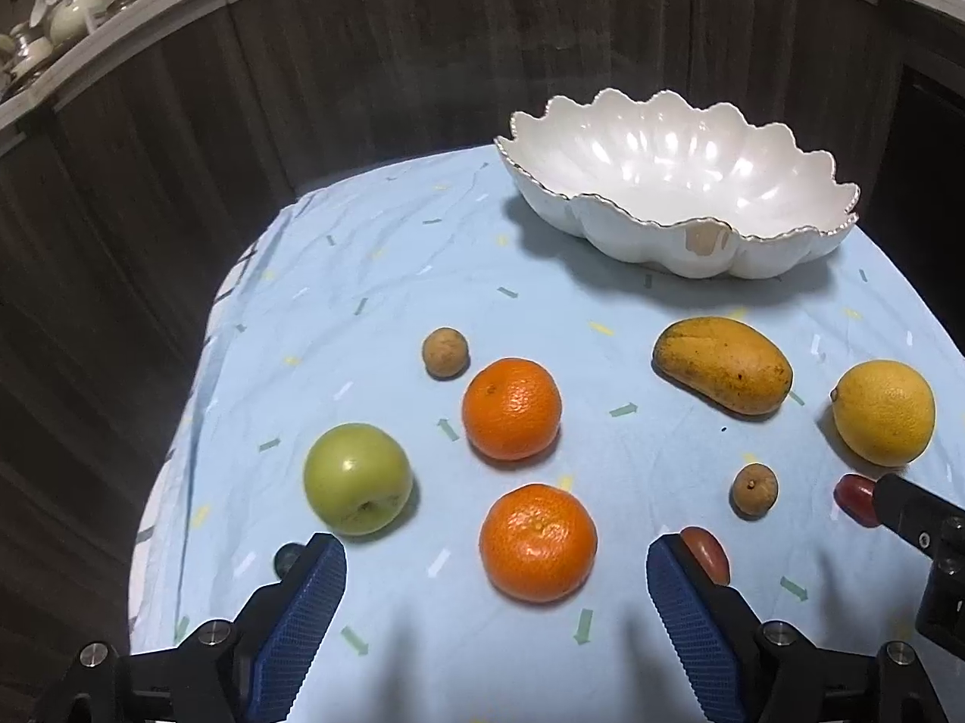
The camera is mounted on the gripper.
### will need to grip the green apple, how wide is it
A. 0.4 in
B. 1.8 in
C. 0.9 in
B.

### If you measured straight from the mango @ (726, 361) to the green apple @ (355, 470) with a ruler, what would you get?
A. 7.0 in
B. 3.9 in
A.

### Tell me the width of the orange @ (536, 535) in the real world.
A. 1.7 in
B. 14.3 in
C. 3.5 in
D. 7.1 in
A.

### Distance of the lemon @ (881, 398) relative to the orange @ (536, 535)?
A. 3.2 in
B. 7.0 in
B.

